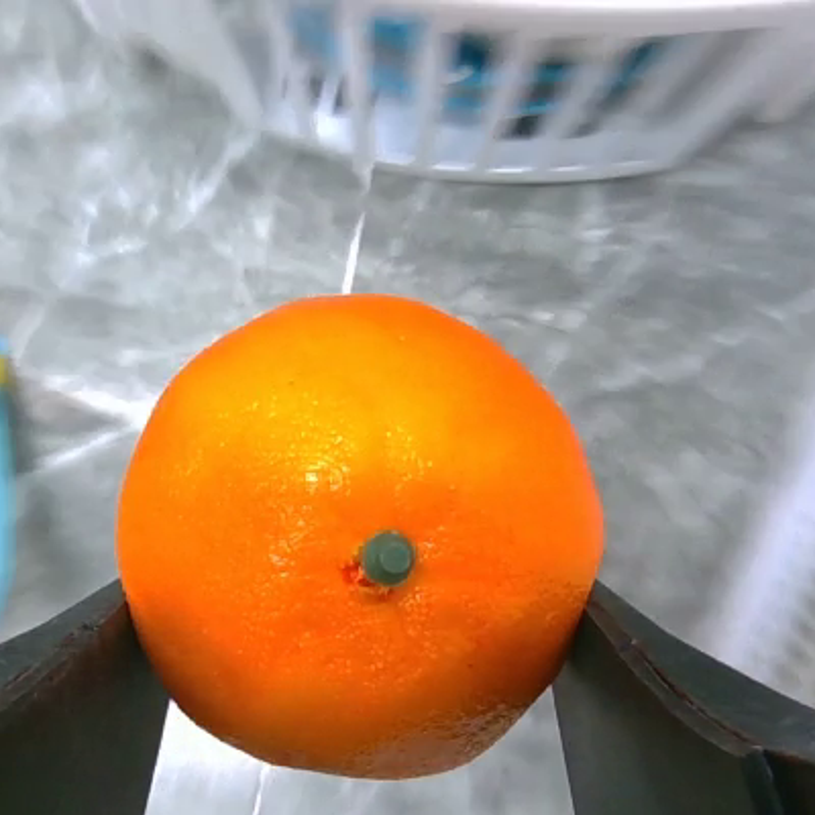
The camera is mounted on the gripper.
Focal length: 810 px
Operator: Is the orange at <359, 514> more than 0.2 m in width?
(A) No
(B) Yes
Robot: A
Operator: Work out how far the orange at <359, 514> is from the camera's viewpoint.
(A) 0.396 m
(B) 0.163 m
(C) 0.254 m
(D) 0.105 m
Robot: D
